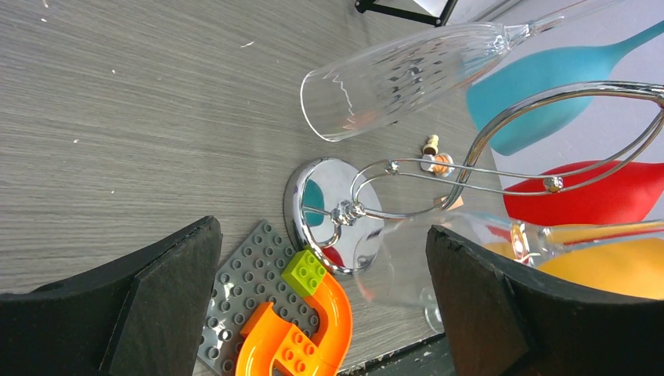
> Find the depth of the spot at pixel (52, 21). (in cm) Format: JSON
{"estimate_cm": 26.7}
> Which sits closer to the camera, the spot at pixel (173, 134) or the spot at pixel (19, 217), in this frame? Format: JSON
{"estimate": "spot at pixel (19, 217)"}
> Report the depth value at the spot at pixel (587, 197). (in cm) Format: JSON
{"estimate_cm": 29.1}
